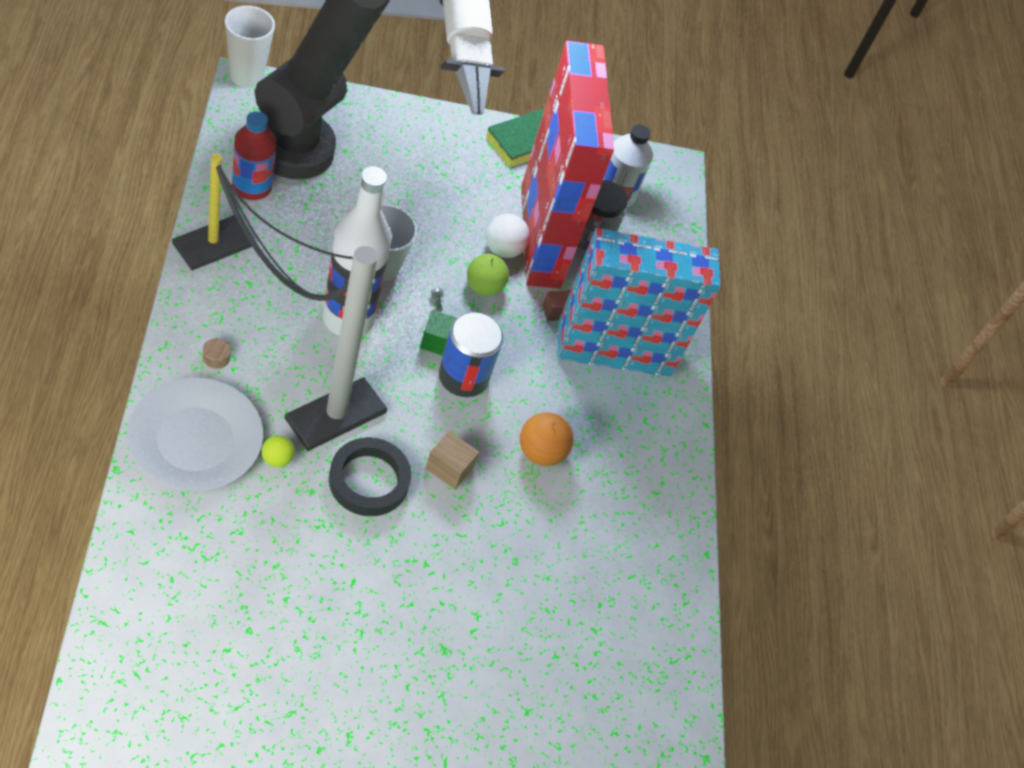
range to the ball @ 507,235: 201 cm
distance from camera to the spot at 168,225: 279 cm
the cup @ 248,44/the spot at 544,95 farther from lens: the spot at 544,95
